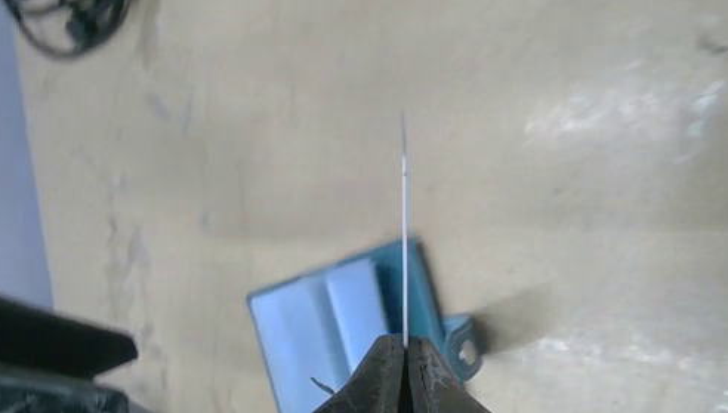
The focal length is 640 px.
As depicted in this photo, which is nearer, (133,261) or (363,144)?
(363,144)

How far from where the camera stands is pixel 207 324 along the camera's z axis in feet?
1.55

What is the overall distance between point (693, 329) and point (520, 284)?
7.3cm

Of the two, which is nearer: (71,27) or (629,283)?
(629,283)

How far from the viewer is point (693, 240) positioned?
21.4 centimetres

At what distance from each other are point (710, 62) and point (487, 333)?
5.70 inches

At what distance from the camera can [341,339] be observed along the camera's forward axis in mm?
347

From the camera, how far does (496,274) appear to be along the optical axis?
0.912 feet

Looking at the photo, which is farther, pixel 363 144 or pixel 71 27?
pixel 71 27

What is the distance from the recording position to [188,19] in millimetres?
437

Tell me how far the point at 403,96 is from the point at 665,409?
176 mm

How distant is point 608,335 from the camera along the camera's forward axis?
242 millimetres

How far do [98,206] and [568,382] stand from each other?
0.46m

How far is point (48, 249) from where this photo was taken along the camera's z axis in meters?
0.70

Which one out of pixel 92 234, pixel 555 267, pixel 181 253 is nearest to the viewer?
pixel 555 267

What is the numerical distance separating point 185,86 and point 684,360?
0.36 metres

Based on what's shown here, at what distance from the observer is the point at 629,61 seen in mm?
225

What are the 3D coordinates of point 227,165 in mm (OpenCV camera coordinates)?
(-87, -26, 423)

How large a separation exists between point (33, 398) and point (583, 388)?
21.5 centimetres

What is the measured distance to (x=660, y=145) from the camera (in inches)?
8.63

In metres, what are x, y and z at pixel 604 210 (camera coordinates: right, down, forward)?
(0.091, 0.002, 0.237)

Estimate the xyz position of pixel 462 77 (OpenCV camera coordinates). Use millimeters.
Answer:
(43, -55, 280)

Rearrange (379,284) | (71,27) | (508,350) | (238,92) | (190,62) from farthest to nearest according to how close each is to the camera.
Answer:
(71,27)
(190,62)
(238,92)
(379,284)
(508,350)
